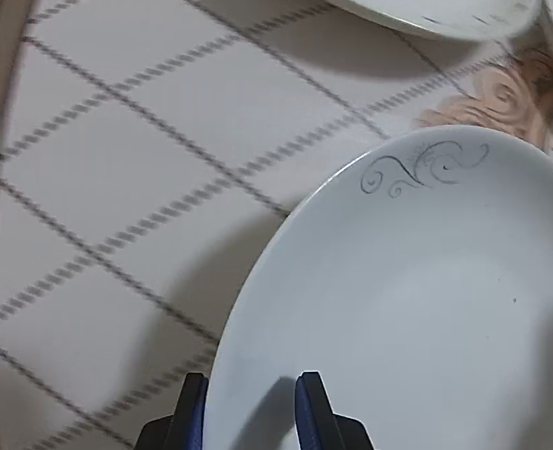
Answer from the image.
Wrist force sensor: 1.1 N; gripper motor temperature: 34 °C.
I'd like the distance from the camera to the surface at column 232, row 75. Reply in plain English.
0.144 m or so.
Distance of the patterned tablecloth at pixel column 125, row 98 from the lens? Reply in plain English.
Close to 0.134 m.
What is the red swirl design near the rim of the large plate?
The swirl design near the rim is grey, not red.
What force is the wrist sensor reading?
The wrist force sensor reads 1.1 N.
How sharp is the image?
Somewhat soft and slightly blurry.
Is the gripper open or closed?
The gripper is open, with a gap between its two fingers.
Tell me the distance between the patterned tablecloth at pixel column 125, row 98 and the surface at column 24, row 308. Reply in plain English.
approx 0.079 m
